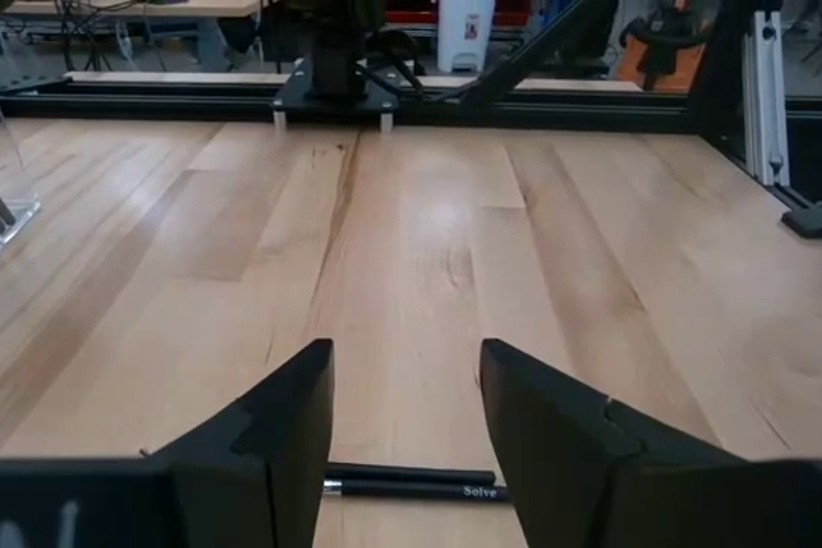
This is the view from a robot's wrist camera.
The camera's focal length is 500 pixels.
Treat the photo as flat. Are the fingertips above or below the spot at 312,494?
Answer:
above
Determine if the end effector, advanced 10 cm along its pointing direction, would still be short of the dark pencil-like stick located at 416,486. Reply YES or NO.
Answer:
NO
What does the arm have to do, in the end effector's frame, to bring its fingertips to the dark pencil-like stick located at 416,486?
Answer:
0.9 cm to the right, then 8.3 cm down, then 5.3 cm forward
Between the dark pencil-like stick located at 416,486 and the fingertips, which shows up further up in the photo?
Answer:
the fingertips
